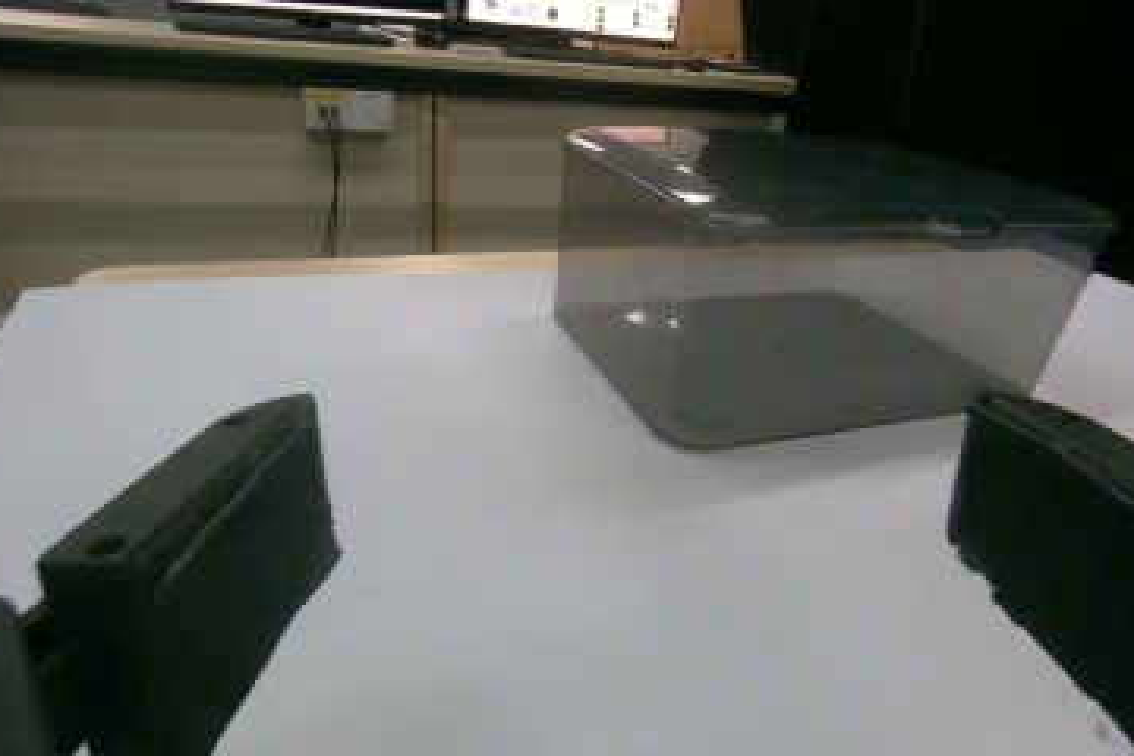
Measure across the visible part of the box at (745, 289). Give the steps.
Physical size ~ 25.3 cm
Endpoints: (559, 283), (1075, 302)
Size in pixels = sqrt((1075 - 559)**2 + (302 - 283)**2) = 516 px
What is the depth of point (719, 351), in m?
0.27
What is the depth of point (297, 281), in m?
0.41
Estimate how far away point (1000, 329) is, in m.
0.32
